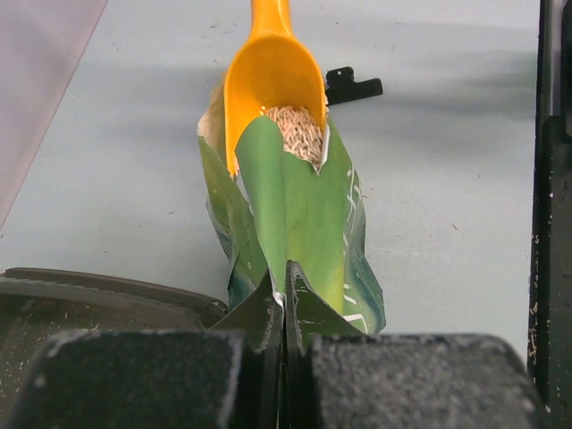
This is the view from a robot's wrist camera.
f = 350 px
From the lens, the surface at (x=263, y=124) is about 0.168 m away.
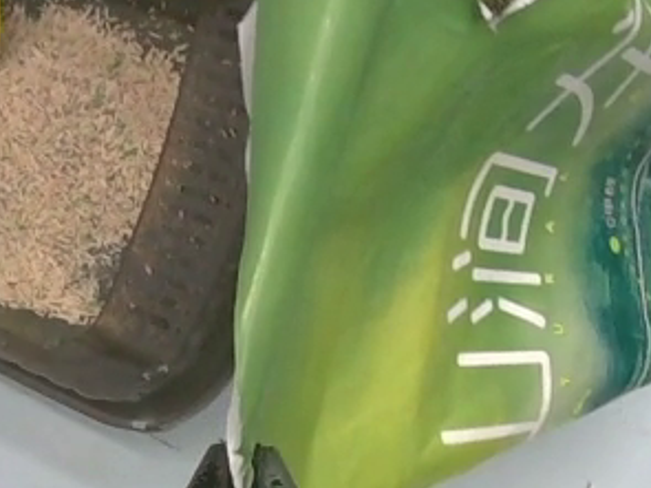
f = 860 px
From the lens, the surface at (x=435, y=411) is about 0.192 m away.
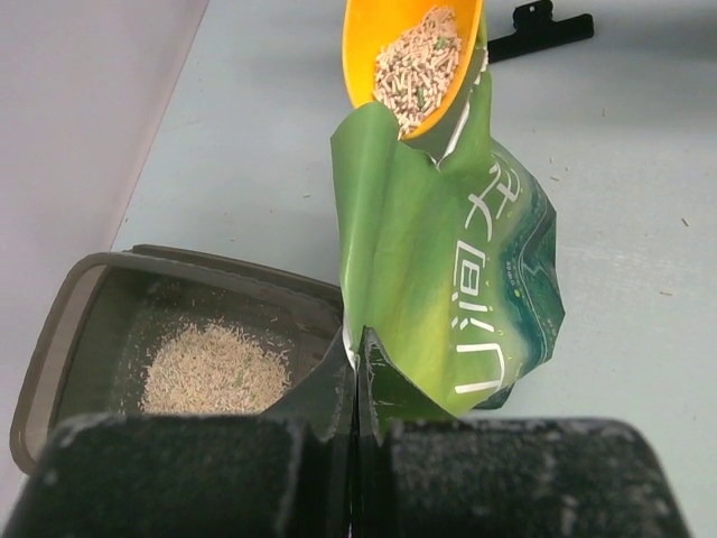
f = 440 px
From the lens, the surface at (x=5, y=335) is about 0.494 m away.
